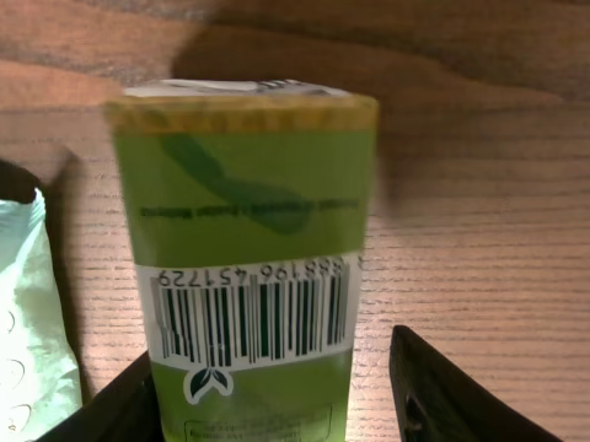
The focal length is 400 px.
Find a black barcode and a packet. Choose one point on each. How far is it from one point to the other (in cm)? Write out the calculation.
Black barcode: pixel (255, 323), depth ≈ 6.3 cm
Packet: pixel (247, 152), depth ≈ 5.6 cm
Gap across the image ≈ 2.6 cm
Depth gap = 6.3 - 5.6 = 0.7 cm
Distance = √(gap across the image² + depth gap²) = √(2.6² + 0.7²) = 2.7 cm
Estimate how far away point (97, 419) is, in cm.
5.6
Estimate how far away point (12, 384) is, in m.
0.117
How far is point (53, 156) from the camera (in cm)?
11.7
